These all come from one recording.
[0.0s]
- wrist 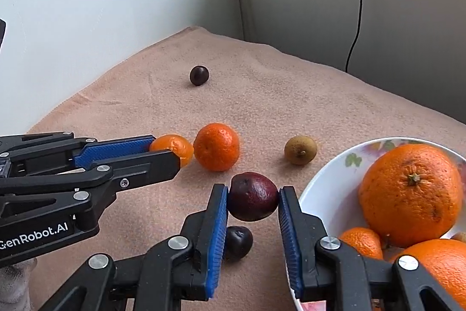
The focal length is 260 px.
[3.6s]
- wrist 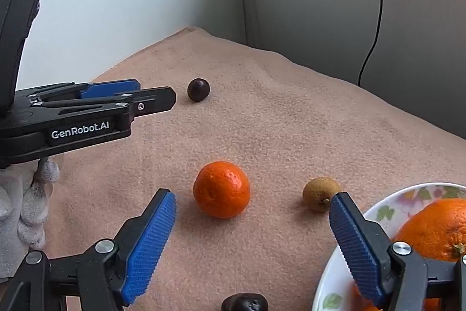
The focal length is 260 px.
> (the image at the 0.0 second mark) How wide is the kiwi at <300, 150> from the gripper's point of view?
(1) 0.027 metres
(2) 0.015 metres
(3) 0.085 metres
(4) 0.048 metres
1
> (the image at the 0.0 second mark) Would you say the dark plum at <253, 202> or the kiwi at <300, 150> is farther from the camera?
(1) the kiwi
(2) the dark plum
1
